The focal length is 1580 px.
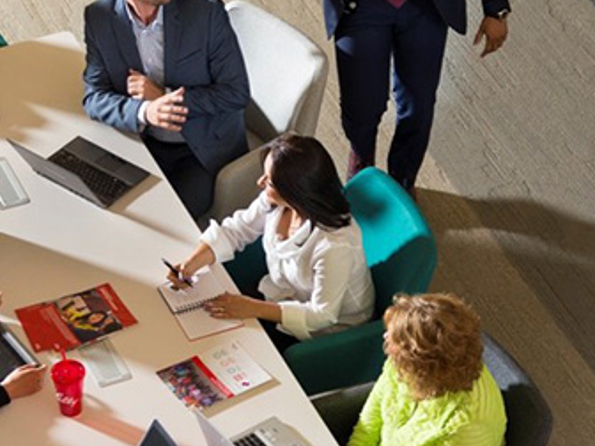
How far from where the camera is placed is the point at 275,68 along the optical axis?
5492mm

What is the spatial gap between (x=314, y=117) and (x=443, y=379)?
4.94ft

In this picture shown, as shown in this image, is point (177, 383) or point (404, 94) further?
point (404, 94)

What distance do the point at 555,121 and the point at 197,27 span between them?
203cm

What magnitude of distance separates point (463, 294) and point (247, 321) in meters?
1.53

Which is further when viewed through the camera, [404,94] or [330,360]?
[404,94]

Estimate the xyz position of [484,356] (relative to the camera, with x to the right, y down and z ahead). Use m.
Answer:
(0.52, 0.38, 4.52)

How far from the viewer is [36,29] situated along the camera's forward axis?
22.5ft

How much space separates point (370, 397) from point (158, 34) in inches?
60.6

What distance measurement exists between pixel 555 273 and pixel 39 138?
208cm

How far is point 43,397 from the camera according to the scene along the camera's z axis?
440cm

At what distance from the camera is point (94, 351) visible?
14.9 ft

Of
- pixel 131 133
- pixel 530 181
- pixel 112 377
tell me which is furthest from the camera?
pixel 530 181

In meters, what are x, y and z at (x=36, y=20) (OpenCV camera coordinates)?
(-1.15, -0.90, 6.92)

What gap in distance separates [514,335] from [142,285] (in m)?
1.70

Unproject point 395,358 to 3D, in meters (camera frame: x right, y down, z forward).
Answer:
(0.26, 0.35, 4.18)

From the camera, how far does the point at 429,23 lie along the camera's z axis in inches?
226

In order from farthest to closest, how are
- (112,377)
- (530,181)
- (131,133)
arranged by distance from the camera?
(530,181) → (131,133) → (112,377)

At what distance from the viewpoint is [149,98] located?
522 centimetres

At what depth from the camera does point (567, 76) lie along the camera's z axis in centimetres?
690

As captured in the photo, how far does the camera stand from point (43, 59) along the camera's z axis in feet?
18.3

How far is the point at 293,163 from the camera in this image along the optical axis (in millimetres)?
4583
